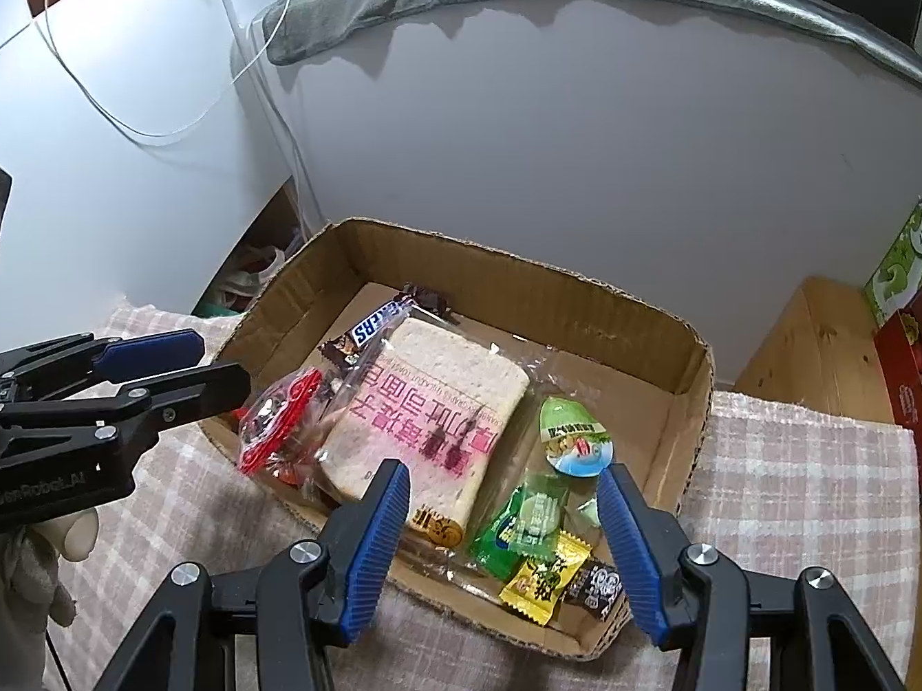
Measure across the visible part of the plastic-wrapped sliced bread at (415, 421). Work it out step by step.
Physical size ≈ 7.2 cm
Endpoints: (356, 393), (489, 457)
Size in pixels = √((489 − 356)² + (457 − 393)²) = 148 px
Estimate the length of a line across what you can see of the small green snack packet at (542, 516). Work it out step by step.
Physical size ≈ 2.2 cm
Endpoints: (519, 511), (561, 521)
Size in pixels = √((561 − 519)² + (521 − 511)²) = 43 px
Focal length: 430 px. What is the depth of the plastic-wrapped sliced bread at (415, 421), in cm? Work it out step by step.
Depth = focal length × physical size / size in pixels = 430 × 7.2 / 148 = 20.9 cm
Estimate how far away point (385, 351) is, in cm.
21.2
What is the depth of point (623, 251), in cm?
68.6
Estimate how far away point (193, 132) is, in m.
0.423
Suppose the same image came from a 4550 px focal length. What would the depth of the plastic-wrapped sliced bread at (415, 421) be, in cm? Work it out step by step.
Depth = focal length × physical size / size in pixels = 4550 × 7.2 / 148 = 221.4 cm
